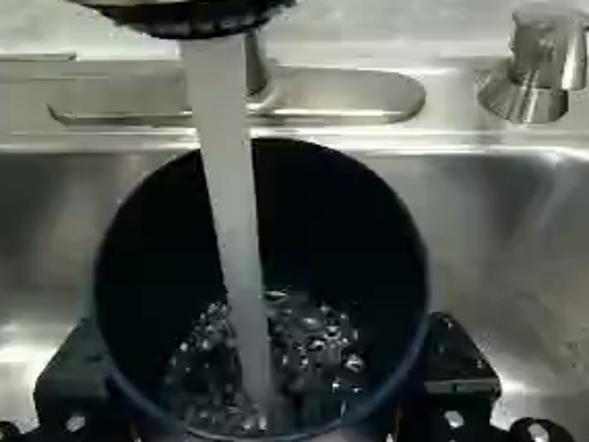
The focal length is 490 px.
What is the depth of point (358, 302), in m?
0.161
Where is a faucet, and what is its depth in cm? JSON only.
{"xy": [528, 87], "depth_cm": 30.6}
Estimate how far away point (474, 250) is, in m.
0.335
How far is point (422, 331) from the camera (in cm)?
11.3
